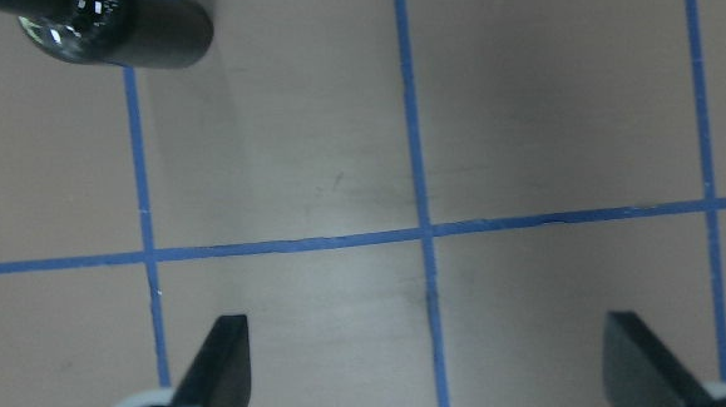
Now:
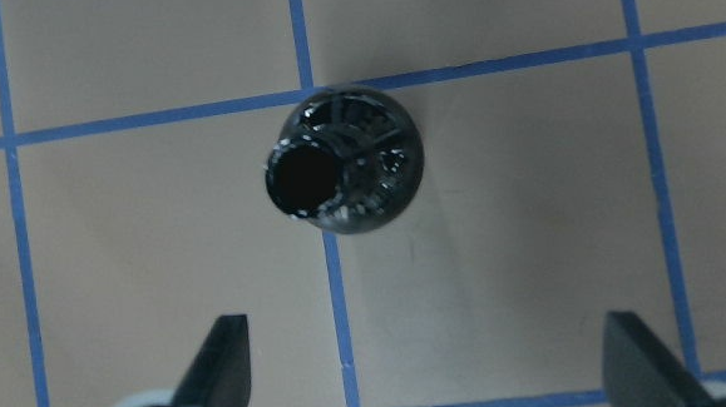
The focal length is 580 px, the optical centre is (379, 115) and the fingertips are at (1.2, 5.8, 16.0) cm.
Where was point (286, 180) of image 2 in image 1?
out of view
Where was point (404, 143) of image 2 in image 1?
out of view
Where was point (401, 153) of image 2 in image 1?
[117, 3]
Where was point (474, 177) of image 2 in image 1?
[256, 58]
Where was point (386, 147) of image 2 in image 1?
out of view
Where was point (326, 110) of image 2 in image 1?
out of view
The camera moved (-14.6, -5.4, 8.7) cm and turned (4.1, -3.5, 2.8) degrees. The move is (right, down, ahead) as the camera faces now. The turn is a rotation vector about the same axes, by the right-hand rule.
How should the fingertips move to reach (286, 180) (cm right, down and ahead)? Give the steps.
In image 1: out of view, so can't triangulate
Estimated depth: about 18.4 cm
Right of the camera = (x - centre x) * depth / focal length = (286 - 379) * 18.4 / 580 = -3.0 cm
Down from the camera = (y - centre y) * depth / focal length = (180 - 115) * 18.4 / 580 = 2.1 cm
Offset = (right, down, depth) - fingertips = (-3.0, 2.1, 18.4) - (1.2, 5.8, 16.0) = (-4.2, -3.7, 2.4) cm
Would closing now pinch that exact spot? no
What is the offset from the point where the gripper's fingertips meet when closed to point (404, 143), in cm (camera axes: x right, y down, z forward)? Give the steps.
In image 1: out of view, so can't triangulate
Estimated depth: about 27.7 cm
Right of the camera = (x - centre x) * depth / focal length = (404 - 379) * 27.7 / 580 = 1.2 cm
Down from the camera = (y - centre y) * depth / focal length = (143 - 115) * 27.7 / 580 = 1.3 cm
Offset = (right, down, depth) - fingertips = (1.2, 1.3, 27.7) - (1.2, 5.8, 16.0) = (0.0, -4.5, 11.7) cm
Would closing now pinch that exact spot? no
